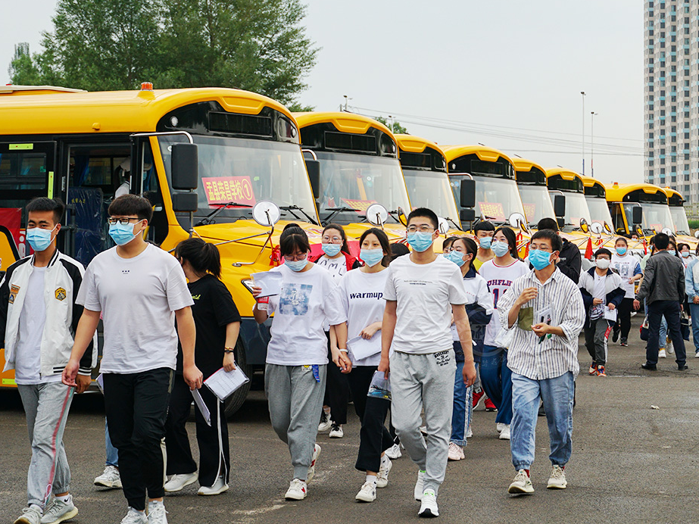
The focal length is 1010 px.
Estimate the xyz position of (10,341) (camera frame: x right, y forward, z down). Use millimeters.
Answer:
(-2023, 6011, 478)

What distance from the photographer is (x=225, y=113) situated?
10446 millimetres

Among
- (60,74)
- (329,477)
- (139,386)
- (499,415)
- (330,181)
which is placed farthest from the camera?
(60,74)

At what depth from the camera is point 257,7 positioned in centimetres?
4966

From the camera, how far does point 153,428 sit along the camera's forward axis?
5.78 metres

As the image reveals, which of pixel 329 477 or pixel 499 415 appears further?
pixel 499 415

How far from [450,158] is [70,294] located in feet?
42.0

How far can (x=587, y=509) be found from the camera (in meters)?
6.52

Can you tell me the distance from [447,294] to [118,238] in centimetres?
214

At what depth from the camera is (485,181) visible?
18.5 metres

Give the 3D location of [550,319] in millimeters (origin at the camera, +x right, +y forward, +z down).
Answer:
(1415, 7181, 407)

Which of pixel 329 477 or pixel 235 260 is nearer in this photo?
pixel 329 477

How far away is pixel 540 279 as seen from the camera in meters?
7.32

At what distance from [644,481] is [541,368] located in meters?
1.16

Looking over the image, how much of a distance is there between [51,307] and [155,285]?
699mm

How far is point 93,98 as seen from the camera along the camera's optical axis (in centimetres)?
1052

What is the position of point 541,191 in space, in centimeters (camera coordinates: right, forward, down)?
(394, 2099, -144)

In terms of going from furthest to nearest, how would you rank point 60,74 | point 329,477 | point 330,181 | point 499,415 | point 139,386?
point 60,74 → point 330,181 → point 499,415 → point 329,477 → point 139,386

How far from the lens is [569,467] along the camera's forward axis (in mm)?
7834

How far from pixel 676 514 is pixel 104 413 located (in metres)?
6.34

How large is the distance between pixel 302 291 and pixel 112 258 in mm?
1498

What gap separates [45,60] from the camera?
49.5 metres

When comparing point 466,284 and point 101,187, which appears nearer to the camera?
point 466,284
